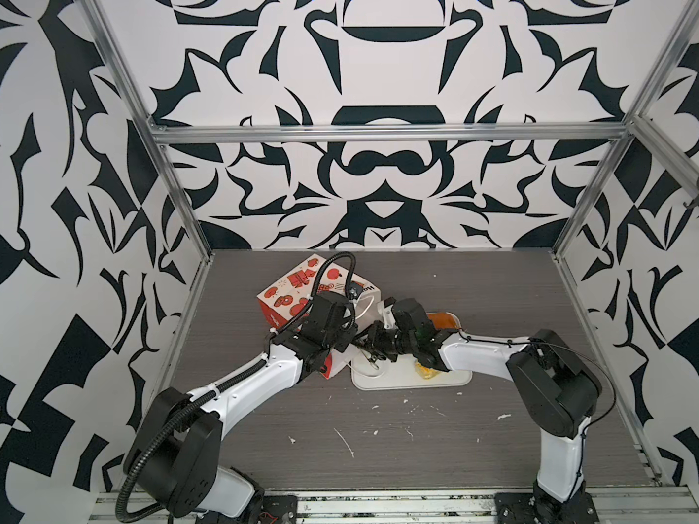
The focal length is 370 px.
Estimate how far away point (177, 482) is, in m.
0.42
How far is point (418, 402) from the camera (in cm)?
90.4
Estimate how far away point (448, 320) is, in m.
1.03
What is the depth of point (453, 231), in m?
1.23
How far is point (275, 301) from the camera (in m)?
0.96
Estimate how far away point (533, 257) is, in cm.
124.0
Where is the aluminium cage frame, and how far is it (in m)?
(625, 129), 0.934 m
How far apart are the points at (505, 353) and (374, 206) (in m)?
0.70
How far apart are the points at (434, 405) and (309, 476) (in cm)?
32.7
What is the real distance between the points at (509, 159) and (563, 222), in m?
0.31
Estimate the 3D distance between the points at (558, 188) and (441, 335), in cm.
67.9
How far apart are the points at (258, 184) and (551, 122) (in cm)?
80.8
